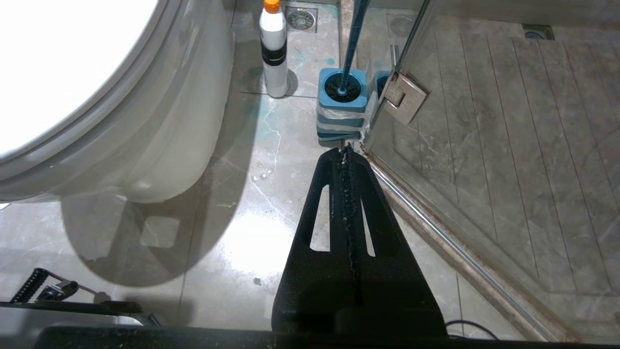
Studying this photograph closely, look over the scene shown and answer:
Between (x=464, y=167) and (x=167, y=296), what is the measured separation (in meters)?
0.620

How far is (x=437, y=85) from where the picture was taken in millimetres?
463

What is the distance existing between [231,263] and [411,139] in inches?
17.59

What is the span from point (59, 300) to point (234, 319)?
29.3 cm

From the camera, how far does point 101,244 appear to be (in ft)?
2.209

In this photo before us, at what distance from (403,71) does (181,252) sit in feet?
1.856

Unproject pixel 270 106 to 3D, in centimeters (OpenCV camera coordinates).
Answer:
(-11.3, -18.4, 82.5)

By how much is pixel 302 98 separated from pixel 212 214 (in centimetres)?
37.9

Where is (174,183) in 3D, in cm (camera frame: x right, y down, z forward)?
(-29.4, 1.4, 66.6)

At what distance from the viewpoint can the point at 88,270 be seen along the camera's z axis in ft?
2.140

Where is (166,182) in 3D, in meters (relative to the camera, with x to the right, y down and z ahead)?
(-0.299, 0.011, 0.641)

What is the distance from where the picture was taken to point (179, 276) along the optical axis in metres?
0.656

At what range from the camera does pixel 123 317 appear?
397 mm

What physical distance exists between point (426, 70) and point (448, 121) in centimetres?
9.1

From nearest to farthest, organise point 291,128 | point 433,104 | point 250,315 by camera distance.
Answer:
point 433,104
point 250,315
point 291,128

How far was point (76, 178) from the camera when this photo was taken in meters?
0.324

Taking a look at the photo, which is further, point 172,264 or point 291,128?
point 291,128

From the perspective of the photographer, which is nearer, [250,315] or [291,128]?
[250,315]

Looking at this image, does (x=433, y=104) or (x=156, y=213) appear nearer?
(x=433, y=104)

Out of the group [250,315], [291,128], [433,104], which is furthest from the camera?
[291,128]

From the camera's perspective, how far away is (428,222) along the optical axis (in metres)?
0.683

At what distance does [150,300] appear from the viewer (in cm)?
63.4

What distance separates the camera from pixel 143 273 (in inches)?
25.79
